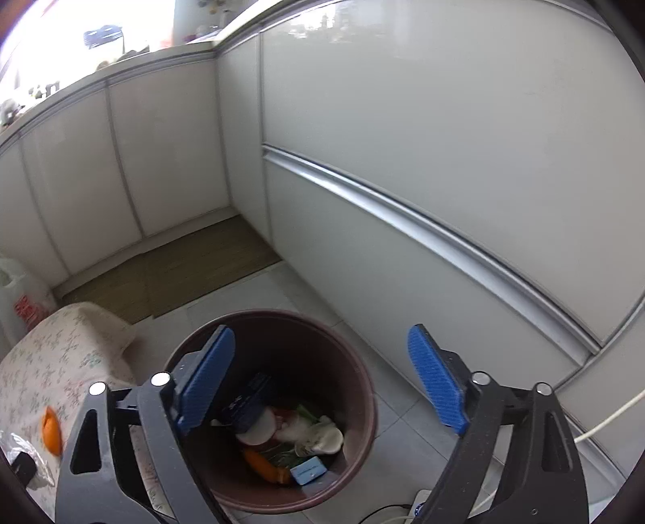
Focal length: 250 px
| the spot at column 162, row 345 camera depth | 22.1 inches |
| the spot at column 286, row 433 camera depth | 14.3 inches |
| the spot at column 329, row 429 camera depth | 13.4 inches |
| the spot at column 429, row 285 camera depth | 12.1 inches |
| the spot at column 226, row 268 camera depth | 31.7 inches |
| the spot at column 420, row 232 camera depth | 11.4 inches |
